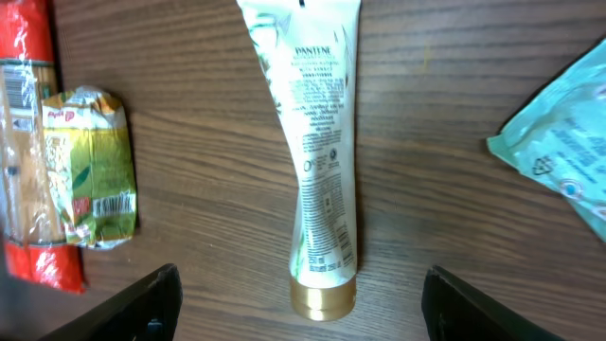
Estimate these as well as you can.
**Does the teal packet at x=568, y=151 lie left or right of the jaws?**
right

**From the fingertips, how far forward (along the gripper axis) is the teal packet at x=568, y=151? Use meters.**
0.076 m

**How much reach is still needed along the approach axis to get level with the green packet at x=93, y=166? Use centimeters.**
16.2 cm

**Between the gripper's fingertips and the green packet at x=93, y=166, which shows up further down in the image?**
the gripper's fingertips

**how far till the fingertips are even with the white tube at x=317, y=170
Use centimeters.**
9.2 cm

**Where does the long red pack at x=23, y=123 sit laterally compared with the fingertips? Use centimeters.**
26.0 cm to the left

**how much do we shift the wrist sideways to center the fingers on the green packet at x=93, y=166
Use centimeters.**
17.6 cm to the left

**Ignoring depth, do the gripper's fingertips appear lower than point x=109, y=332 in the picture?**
no

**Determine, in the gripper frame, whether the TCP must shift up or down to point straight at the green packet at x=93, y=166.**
down

